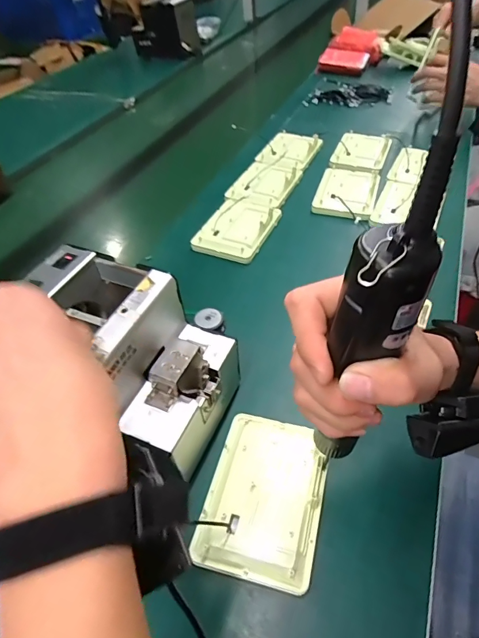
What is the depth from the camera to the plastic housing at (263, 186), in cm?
70.9
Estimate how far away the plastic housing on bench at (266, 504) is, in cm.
35.0
